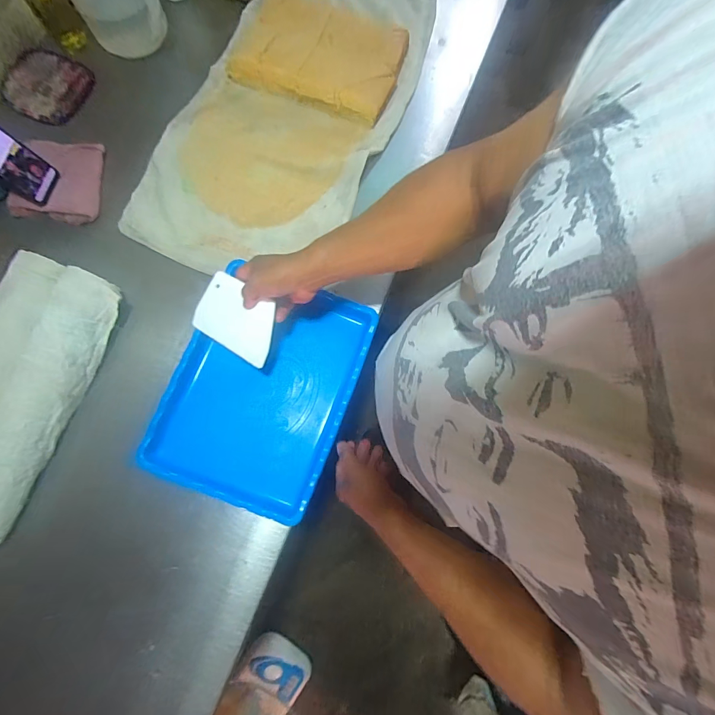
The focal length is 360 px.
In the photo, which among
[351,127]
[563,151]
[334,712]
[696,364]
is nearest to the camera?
[696,364]

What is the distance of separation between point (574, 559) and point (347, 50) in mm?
921

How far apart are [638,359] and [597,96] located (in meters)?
0.15

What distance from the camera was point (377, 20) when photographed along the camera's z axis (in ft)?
2.53

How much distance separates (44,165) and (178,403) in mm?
536

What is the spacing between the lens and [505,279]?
0.806 ft

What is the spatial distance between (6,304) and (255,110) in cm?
59.0

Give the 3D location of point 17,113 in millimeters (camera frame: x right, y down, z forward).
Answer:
(-689, -493, 719)

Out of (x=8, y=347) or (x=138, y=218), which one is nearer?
(x=8, y=347)

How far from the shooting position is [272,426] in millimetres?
601

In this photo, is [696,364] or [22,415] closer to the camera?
[696,364]

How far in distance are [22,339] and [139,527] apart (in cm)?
35.4

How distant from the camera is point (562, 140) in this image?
0.23 meters

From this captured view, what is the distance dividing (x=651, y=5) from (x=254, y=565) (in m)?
0.70

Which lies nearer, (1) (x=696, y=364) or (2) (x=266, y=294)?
(1) (x=696, y=364)

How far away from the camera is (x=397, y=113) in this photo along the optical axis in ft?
2.47

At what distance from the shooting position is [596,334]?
19.3 cm

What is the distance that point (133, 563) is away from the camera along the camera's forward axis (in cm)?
53.8

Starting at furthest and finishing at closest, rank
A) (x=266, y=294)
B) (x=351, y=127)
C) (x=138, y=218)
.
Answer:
1. (x=351, y=127)
2. (x=138, y=218)
3. (x=266, y=294)

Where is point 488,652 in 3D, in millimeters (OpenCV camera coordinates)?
(125, 285, 338)

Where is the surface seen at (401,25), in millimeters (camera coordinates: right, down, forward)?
(90, -693, 774)

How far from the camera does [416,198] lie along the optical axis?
16.45 inches

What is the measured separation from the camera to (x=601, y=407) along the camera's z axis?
186 millimetres
